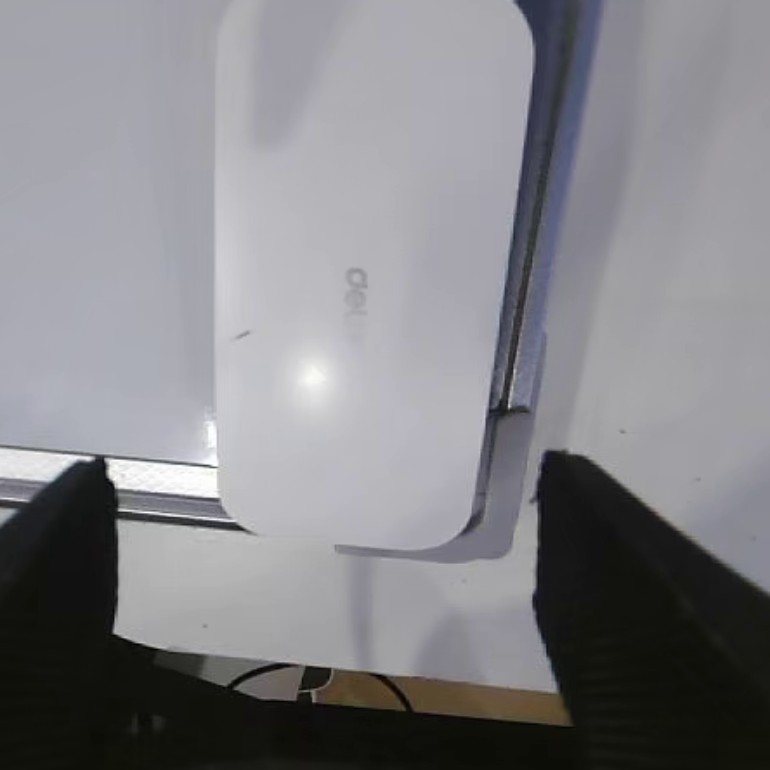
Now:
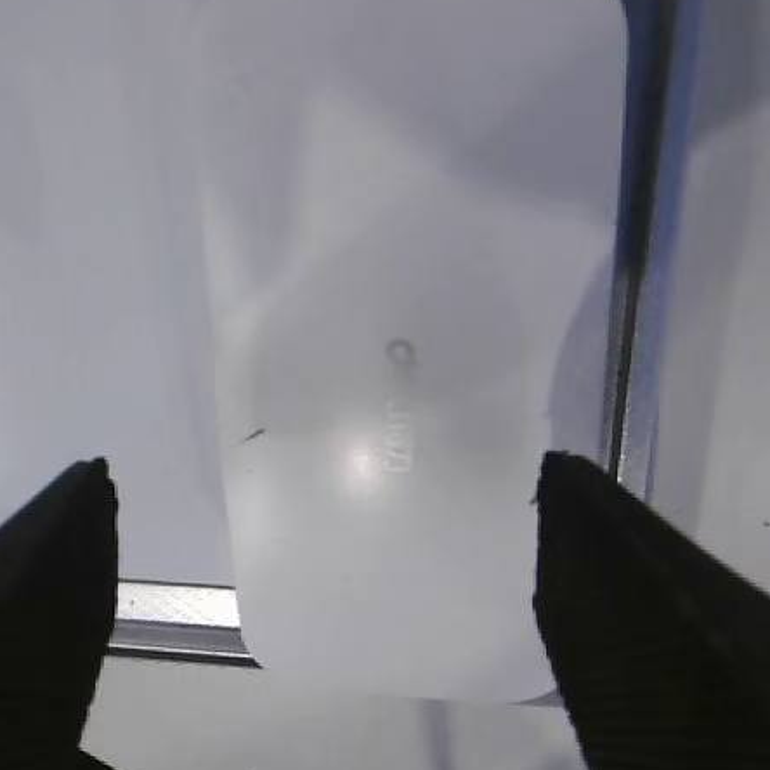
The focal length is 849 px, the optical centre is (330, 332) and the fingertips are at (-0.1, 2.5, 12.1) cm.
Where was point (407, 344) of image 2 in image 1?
[363, 272]
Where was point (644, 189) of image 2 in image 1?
[544, 168]
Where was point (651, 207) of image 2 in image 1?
[547, 180]
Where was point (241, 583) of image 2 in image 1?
[223, 462]
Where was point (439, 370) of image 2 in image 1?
[388, 296]
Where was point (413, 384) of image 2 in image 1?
[366, 303]
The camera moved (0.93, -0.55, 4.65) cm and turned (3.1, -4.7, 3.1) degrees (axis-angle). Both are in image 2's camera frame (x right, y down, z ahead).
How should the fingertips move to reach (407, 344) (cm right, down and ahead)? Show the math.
Same point in image 1: (363, 272)
Lens distortion: small
With the camera's turn undone = (363, 272) rotated by (-3.1, 4.7, -3.1) degrees = (431, 314)
Shift in y = 314 − 344 = -30 px
Pixels from centre = 314 − 332 = -18 px
Depth = (focal length × move down − pixels from centre × move ahead) / shift = (849 × (-0.55) − (-18) × 4.65) / (-30) = (-466.95 − (-83.7)) / (-30) = -383.25 / (-30) = 12.8 cm
Right of the camera = (x − centre x) × depth / focal length = (407 − 330) × 12.8 / 849 = 1.2 cm
Down from the camera = (y − centre y) × depth / focal length = (344 − 332) × 12.8 / 849 = 0.2 cm
Offset = (right, down, depth) − fingertips = (1.2, 0.2, 12.8) − (-0.1, 2.5, 12.1) = (1.3, -2.3, 0.7) cm
Between the fingers? no
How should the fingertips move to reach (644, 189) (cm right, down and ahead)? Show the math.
Same point in image 1: (544, 168)
Lens distortion: small
With the camera's turn undone = (544, 168) rotated by (-3.1, 4.7, -3.1) degrees = (609, 199)
Shift in x = 609 − 644 = -35 px
Pixels from centre = 609 − 330 = 279 px
Depth = (focal length × move right − pixels from centre × move ahead) / shift = (849 × 0.93 − 279 × 4.65) / (-35) = (789.57 − 1297.35) / (-35) = -507.78 / (-35) = 14.5 cm
Right of the camera = (x − centre x) × depth / focal length = (644 − 330) × 14.5 / 849 = 5.4 cm
Down from the camera = (y − centre y) × depth / focal length = (189 − 332) × 14.5 / 849 = -2.4 cm
Offset = (right, down, depth) − fingertips = (5.4, -2.4, 14.5) − (-0.1, 2.5, 12.1) = (5.5, -4.9, 2.4) cm
Between the fingers? no
